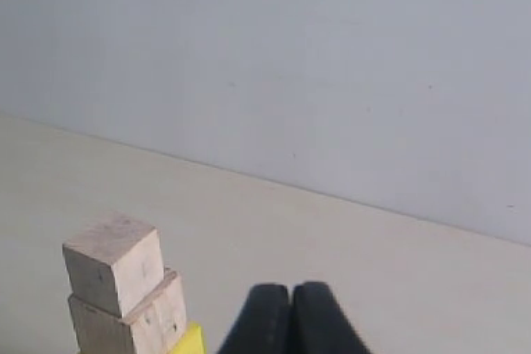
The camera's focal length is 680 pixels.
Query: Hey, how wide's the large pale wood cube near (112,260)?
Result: 5.7 cm.
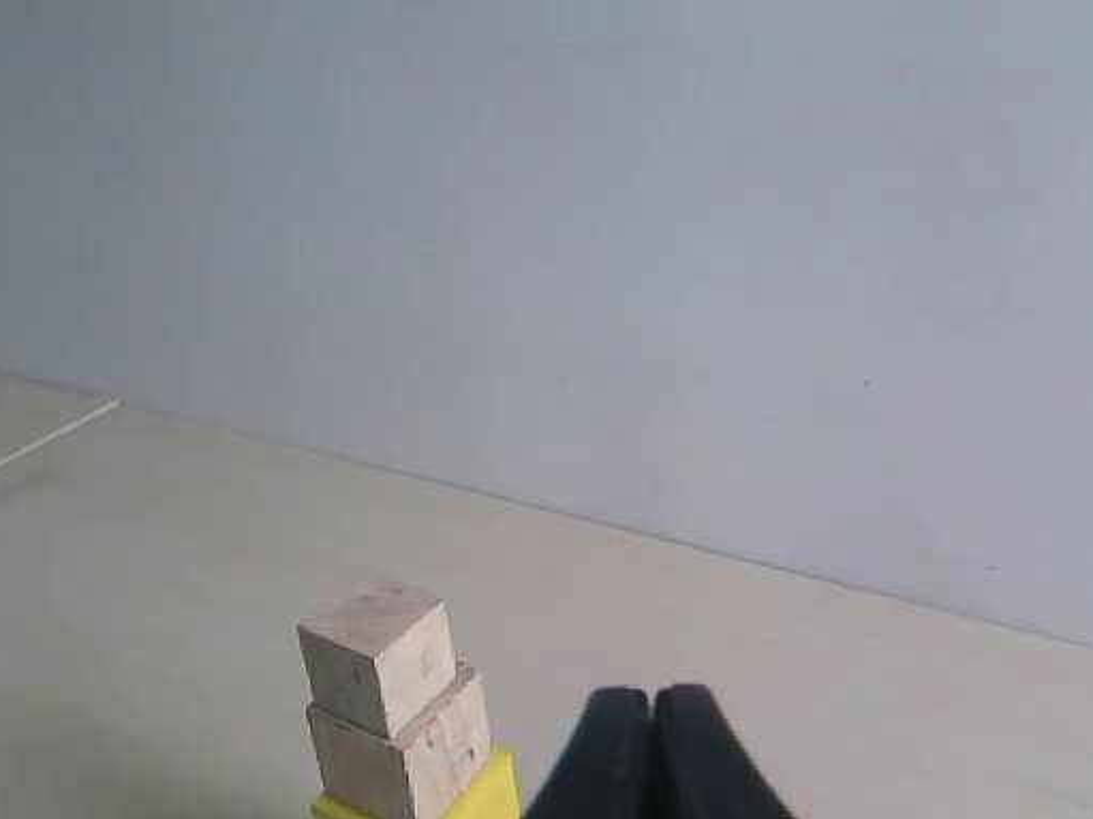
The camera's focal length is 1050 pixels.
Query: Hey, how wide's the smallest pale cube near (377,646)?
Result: 6.0 cm.
